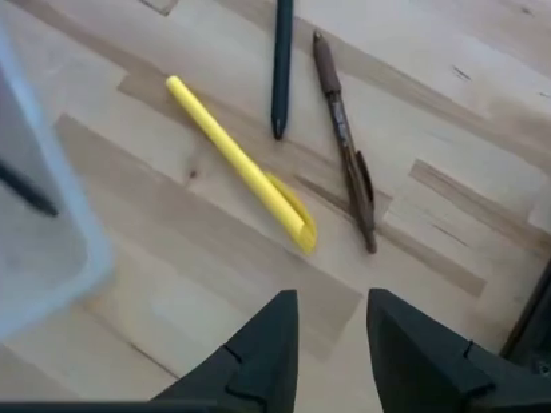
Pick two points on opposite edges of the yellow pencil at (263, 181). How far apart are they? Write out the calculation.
Real size ≈ 13.6 cm
Endpoints: (175, 76), (314, 241)
Size in the image = √((314 - 175)² + (241 - 76)²) = 216 px
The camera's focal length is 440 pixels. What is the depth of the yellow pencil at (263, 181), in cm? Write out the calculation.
Distance from the camera = focal length · real size / size in the image = 440 · 13.6 / 216 = 27.7 cm
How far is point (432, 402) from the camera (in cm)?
7.0
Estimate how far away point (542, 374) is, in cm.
23.4
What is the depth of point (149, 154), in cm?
27.5
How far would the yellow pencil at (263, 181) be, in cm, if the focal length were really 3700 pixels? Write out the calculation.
Distance from the camera = focal length · real size / size in the image = 3700 · 13.6 / 216 = 233.0 cm
